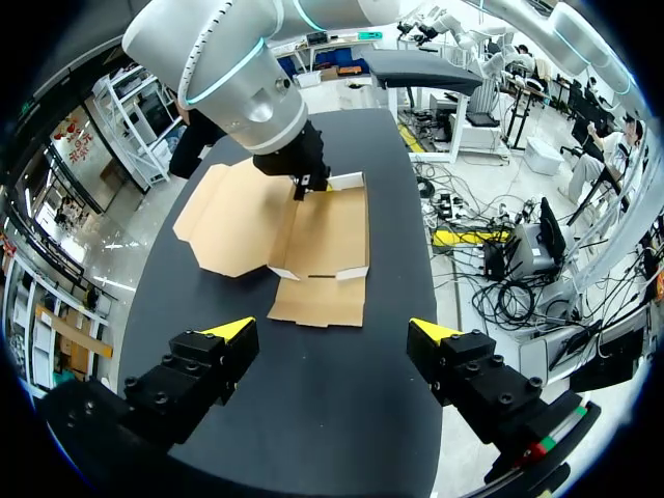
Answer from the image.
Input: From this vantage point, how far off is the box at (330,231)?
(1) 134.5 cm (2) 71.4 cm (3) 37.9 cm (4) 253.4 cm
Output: (3)
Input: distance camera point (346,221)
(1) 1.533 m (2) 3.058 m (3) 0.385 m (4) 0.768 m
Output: (3)
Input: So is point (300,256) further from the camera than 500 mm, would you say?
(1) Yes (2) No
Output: (2)
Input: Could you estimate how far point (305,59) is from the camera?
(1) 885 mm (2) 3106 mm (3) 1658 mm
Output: (2)
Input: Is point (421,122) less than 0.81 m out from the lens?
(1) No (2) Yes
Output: (1)
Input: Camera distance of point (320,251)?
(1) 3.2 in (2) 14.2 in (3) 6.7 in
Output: (2)
